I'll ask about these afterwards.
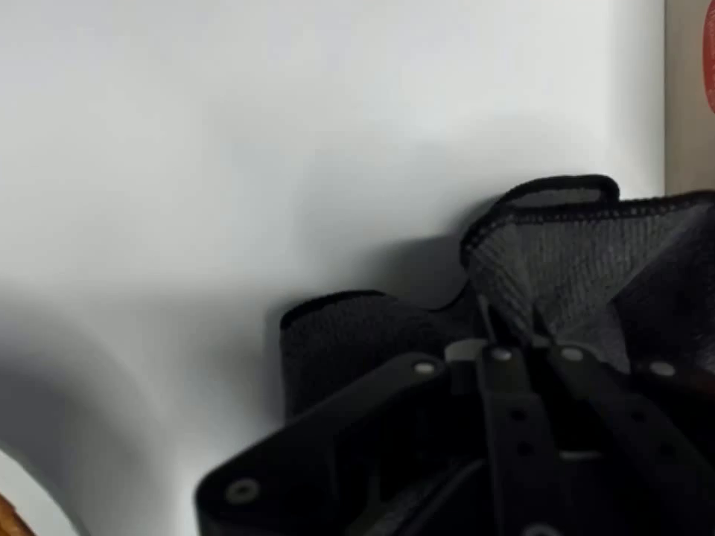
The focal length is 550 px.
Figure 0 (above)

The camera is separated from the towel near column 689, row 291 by 152 millimeters.
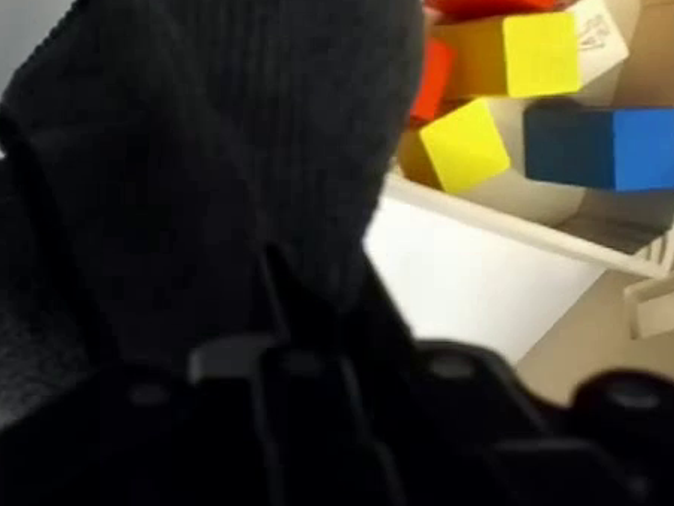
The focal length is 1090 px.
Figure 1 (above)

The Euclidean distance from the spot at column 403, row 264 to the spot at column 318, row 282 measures 322 millimeters.
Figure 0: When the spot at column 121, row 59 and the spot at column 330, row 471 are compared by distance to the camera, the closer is the spot at column 330, row 471.
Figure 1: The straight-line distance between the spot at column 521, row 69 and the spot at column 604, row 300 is 128 millimeters.
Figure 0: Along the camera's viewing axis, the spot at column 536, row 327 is 140 millimeters out.
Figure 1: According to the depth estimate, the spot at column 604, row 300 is 495 millimeters from the camera.
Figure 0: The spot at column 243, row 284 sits 217 millimeters from the camera.
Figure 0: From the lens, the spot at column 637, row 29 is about 264 millimeters away.
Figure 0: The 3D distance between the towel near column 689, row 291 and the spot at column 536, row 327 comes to 51 millimeters.
